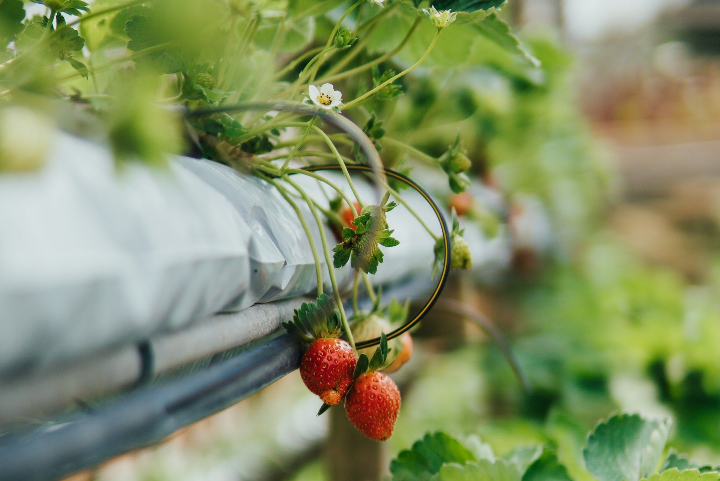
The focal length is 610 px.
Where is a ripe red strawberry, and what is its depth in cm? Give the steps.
Position in the image: (323, 350)
Edges: (311, 302), (335, 403)
Size in pixels = sqrt((335 - 311)^2 + (403 - 302)^2) = 104 px
Physical size ≈ 5.0 cm
Depth = focal length * physical size / size in pixels = 610 * 5.0 / 104 = 29.3 cm
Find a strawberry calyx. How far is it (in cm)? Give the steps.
Position in the image: (366, 238)
Edges: (339, 268), (389, 193)
Size in pixels = sqrt((389 - 339)^2 + (268 - 193)^2) = 90 px
Physical size ≈ 4.2 cm
Depth = focal length * physical size / size in pixels = 610 * 4.2 / 90 = 28.5 cm
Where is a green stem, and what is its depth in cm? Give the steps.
Position in the image: (327, 261)
Edges: (286, 175), (356, 355)
Size in pixels = sqrt((356 - 286)^2 + (355 - 175)^2) = 193 px
Physical size ≈ 9.6 cm
Depth = focal length * physical size / size in pixels = 610 * 9.6 / 193 = 30.3 cm
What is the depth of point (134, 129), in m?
0.210
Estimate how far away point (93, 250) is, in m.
0.183
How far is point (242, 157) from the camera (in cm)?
34.0
